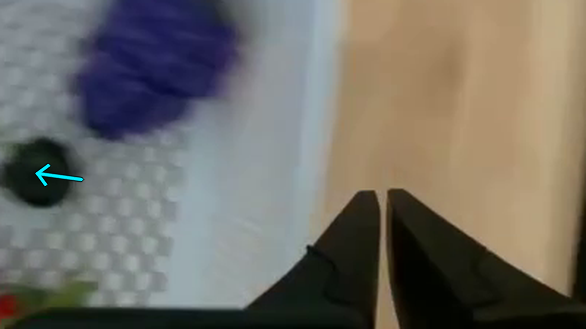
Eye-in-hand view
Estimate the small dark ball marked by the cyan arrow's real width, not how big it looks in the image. 24 mm
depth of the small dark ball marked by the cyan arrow 168 mm
